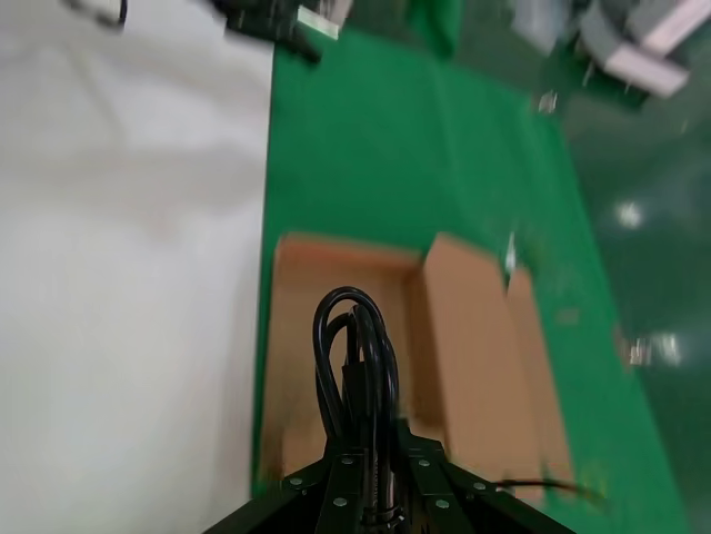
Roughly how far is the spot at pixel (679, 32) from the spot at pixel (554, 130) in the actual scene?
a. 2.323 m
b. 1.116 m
a
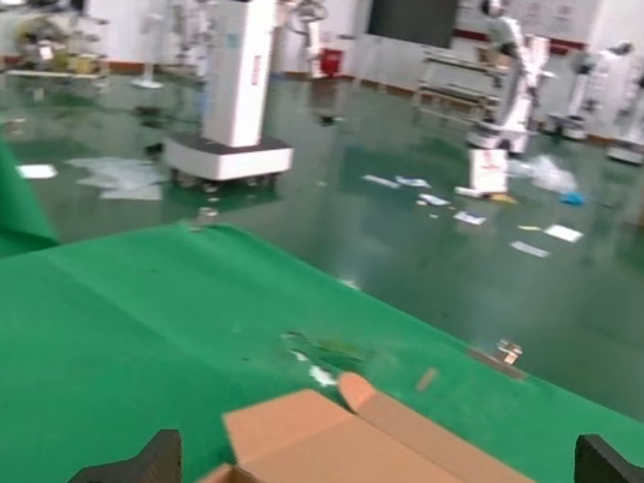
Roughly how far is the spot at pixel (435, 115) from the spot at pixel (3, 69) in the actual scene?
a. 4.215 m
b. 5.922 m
a
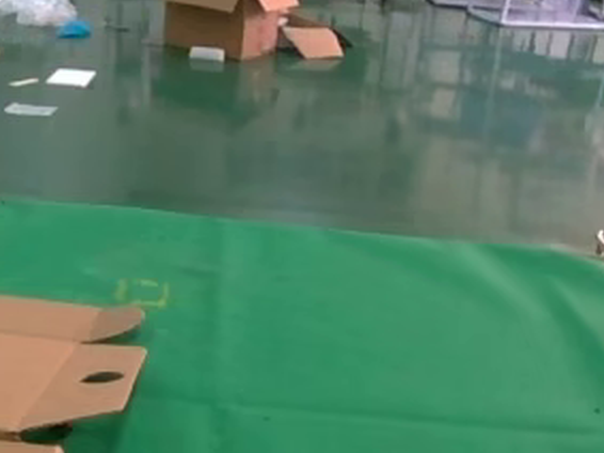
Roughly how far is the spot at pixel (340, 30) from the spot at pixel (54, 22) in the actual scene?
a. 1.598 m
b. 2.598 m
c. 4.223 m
a
